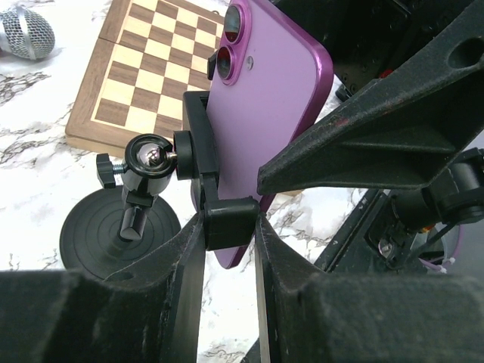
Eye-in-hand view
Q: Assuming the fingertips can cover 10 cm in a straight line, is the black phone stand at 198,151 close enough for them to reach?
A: yes
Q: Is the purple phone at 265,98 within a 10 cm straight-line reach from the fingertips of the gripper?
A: yes
